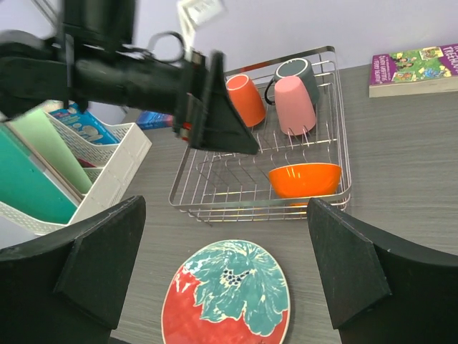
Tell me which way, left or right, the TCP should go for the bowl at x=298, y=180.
From what I can see, right.
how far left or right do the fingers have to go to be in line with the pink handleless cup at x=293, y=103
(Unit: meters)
Something like 0.13 meters right.
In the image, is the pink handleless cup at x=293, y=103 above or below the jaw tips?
In the image, the pink handleless cup at x=293, y=103 is above the jaw tips.
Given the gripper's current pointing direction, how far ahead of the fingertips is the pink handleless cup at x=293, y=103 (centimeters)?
Estimated 37 centimeters.
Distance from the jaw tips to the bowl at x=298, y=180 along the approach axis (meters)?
Looks like 0.17 meters.
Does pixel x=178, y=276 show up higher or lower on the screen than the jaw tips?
Pixel x=178, y=276 is lower in the frame.
